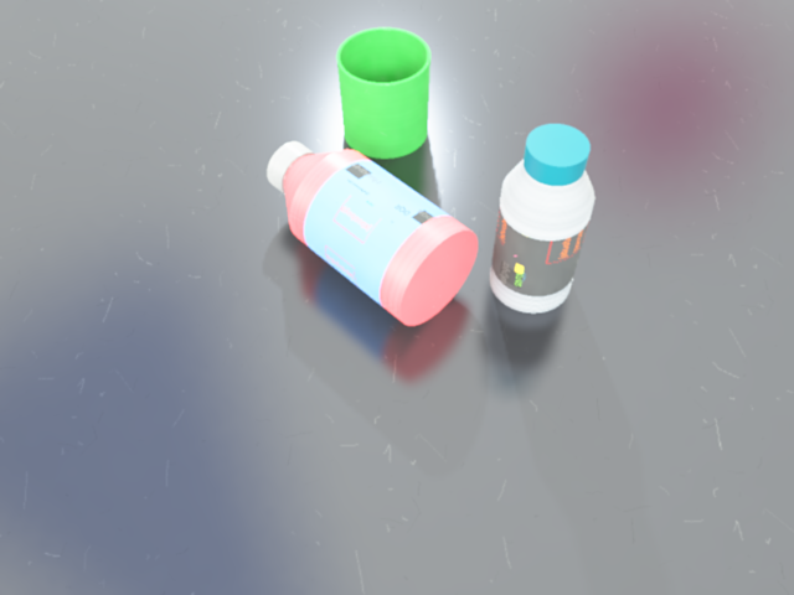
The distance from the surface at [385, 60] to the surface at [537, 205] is 19.8 cm.
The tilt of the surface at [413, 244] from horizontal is 20°.
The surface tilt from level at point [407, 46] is 90°.
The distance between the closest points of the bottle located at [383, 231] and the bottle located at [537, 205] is 0.9 cm.
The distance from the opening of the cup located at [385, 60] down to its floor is 5.3 cm.
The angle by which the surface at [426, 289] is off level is 90°.
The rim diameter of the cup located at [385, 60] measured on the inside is 5.5 cm.
